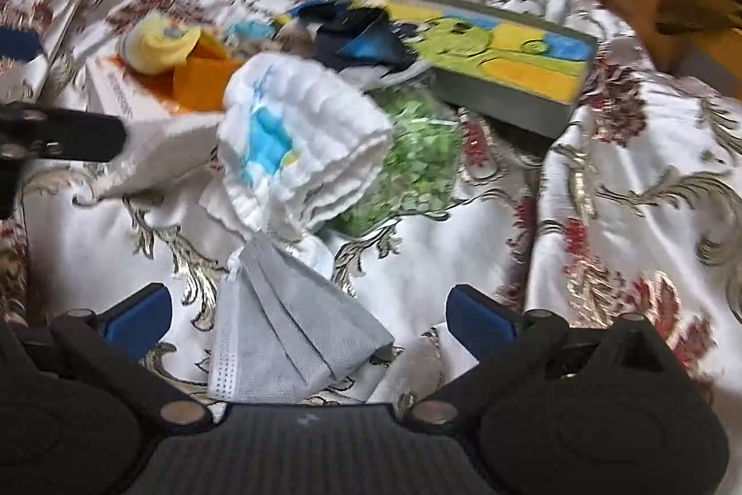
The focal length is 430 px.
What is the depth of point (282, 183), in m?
0.225
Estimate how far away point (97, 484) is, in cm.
3.7
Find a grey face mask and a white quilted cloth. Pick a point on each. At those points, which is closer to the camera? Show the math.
Grey face mask: pixel (293, 326), depth ≈ 18.1 cm
White quilted cloth: pixel (299, 135), depth ≈ 24.0 cm
Compare the depths: 18.1 < 24.0
Answer: grey face mask
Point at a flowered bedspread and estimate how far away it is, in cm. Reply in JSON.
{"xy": [652, 199], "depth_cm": 25.9}
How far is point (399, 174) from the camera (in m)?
0.276
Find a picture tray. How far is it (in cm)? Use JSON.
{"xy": [513, 59], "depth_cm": 44.5}
